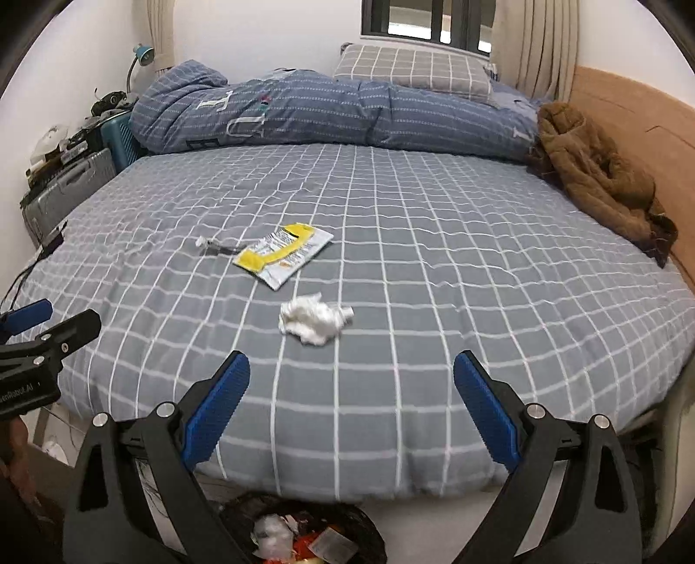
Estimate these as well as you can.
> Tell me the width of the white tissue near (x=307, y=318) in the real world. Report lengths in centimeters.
Roughly 4.0 centimeters.
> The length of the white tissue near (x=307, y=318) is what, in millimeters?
Roughly 56 millimeters.
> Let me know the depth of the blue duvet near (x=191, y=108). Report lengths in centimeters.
Roughly 71.1 centimeters.
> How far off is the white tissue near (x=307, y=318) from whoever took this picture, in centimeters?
Roughly 22.4 centimeters.
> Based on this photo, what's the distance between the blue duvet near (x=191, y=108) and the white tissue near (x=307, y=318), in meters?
Roughly 1.019 meters.
